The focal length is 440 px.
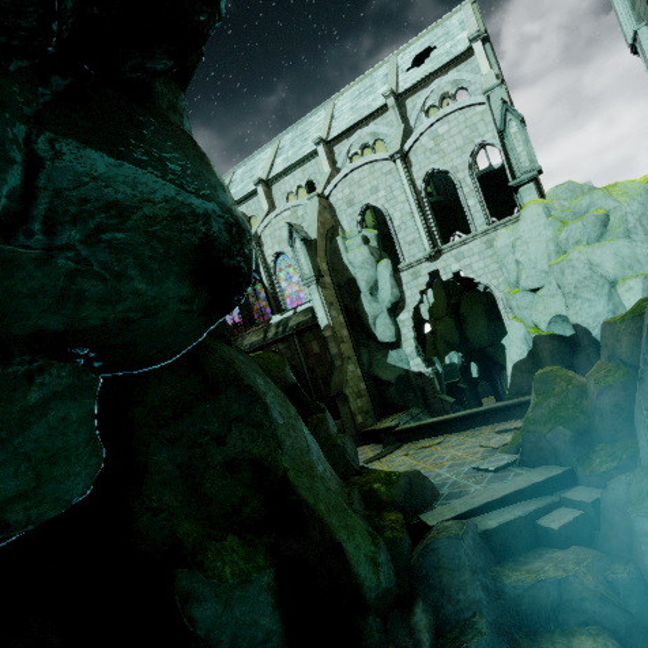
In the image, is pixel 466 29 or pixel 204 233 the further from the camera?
pixel 466 29

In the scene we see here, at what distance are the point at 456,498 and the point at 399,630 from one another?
3.83 metres

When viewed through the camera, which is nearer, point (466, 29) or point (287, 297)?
point (466, 29)

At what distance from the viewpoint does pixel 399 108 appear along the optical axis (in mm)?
29851

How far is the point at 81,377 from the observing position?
516cm

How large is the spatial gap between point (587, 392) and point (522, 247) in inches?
385

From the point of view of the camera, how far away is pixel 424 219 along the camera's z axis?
25.8 m

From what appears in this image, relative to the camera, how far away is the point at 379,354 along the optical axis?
87.9 feet

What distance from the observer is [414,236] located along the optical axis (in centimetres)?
2659

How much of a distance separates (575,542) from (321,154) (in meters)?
29.8

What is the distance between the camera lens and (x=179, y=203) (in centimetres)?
576

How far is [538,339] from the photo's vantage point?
696 inches

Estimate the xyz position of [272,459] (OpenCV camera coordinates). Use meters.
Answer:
(-0.86, 2.34, 7.40)

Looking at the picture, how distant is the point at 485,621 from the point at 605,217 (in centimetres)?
1439

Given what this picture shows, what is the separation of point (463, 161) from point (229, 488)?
23.5 meters

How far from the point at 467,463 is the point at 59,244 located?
12.2 meters

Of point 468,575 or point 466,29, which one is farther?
point 466,29

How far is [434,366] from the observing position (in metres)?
26.6

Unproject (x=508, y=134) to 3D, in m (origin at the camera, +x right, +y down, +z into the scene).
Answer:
(8.10, -8.23, 19.30)

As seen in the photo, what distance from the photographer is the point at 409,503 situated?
9934 millimetres

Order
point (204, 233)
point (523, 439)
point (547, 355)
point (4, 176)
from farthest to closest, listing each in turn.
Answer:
1. point (547, 355)
2. point (523, 439)
3. point (204, 233)
4. point (4, 176)

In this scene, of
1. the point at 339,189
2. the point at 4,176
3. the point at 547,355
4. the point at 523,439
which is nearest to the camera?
the point at 4,176

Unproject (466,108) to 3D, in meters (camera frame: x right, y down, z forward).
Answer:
(7.97, -11.90, 24.76)
